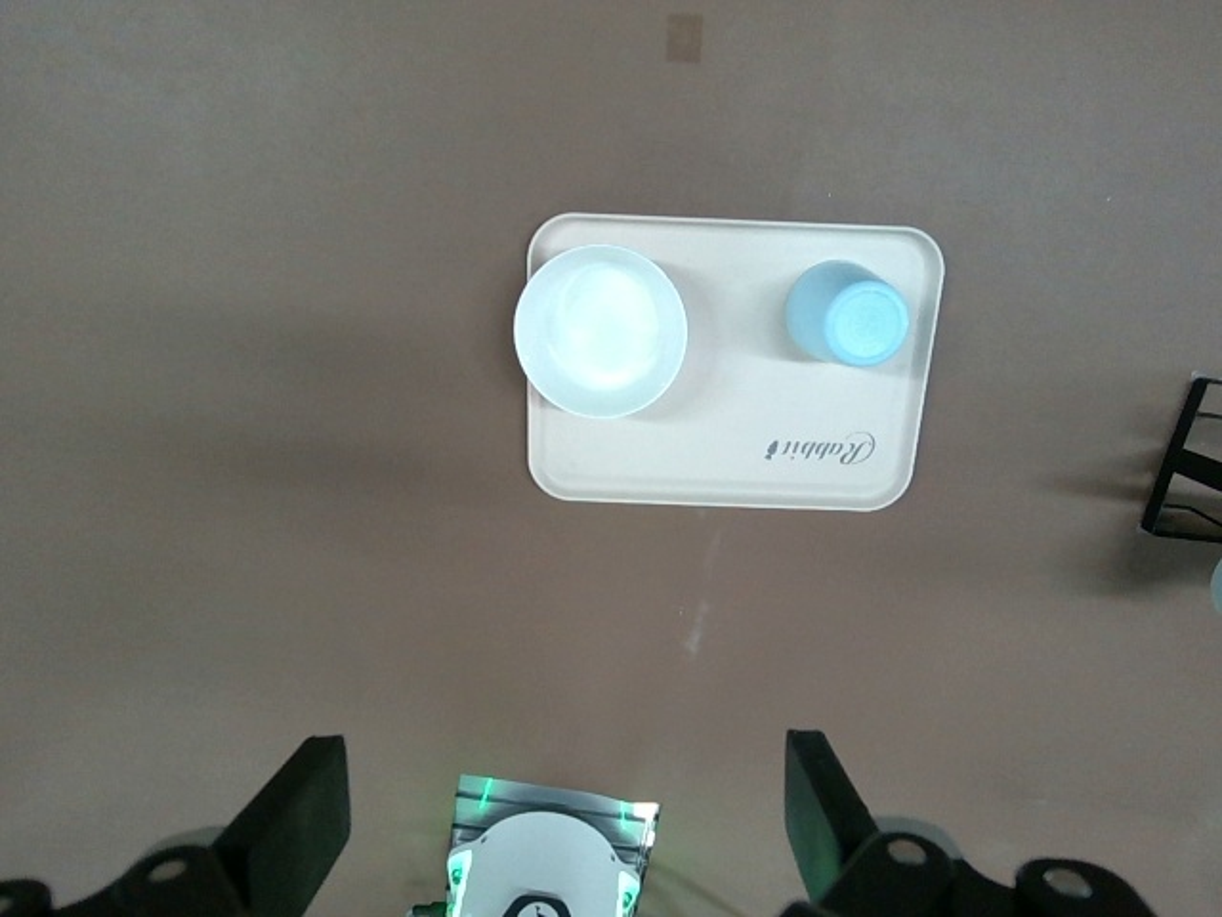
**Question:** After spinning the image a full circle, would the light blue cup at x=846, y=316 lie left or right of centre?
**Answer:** right

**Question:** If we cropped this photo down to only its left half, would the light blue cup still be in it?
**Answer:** no

